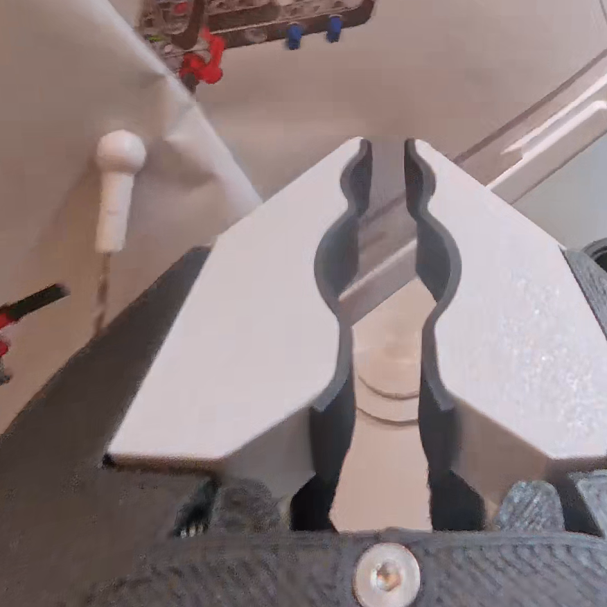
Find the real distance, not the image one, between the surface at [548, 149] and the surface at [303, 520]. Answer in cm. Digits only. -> 22.8
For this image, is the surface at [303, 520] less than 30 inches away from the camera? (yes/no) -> yes
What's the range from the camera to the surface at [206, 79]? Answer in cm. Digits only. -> 13.4
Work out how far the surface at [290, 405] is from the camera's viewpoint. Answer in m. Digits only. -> 0.074
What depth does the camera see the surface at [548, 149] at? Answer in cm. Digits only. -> 15.5
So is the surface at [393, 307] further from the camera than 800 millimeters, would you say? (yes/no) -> no
